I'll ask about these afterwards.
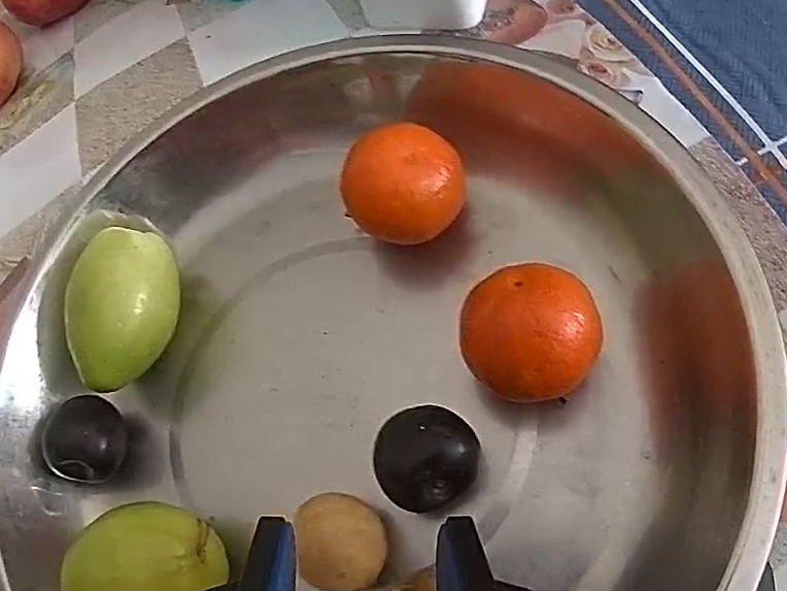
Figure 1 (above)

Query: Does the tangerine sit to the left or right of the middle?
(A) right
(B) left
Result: A
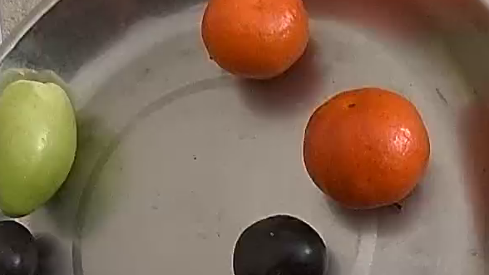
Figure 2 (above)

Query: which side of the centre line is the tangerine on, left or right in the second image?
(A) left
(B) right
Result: B
